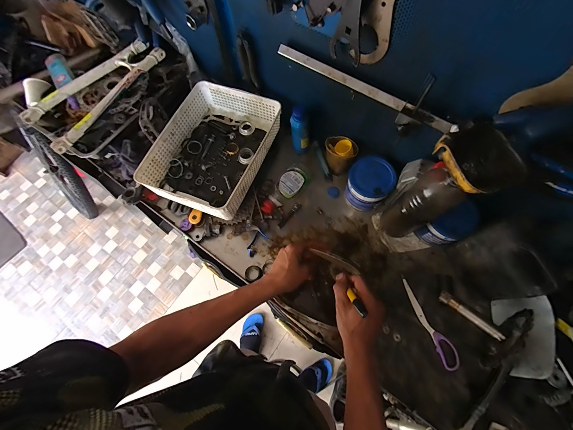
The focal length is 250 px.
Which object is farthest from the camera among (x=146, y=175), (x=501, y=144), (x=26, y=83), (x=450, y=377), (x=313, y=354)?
(x=313, y=354)

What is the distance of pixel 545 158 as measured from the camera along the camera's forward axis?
0.367 m

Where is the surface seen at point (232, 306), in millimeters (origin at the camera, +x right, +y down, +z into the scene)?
(-92, 157, 430)

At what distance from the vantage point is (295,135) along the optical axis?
0.651 metres

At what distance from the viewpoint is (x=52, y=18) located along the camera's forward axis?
2.732ft

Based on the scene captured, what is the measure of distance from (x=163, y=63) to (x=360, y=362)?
2.843 feet

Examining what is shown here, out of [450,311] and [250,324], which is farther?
[250,324]

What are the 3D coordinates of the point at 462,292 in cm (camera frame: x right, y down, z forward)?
(38.8, 17.1, 55.4)

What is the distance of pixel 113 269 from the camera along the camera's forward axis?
4.872 feet

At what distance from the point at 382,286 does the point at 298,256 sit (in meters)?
0.231

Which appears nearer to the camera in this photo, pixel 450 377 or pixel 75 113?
pixel 450 377

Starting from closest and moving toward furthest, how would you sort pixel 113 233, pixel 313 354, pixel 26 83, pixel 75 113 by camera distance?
1. pixel 75 113
2. pixel 26 83
3. pixel 313 354
4. pixel 113 233

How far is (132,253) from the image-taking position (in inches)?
59.72

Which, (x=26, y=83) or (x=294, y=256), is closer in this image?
(x=294, y=256)

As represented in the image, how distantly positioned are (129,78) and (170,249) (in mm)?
1068

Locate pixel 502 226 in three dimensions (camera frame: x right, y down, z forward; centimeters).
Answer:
(38.4, 2.1, 44.8)

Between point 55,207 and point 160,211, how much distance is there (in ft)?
5.054

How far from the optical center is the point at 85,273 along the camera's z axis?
1.475 metres

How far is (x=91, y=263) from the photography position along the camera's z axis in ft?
4.917

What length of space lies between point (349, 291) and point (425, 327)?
9.14 inches

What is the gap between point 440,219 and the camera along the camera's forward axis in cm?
54.1

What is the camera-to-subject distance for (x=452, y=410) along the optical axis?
0.475 meters

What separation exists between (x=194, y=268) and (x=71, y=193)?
900 millimetres
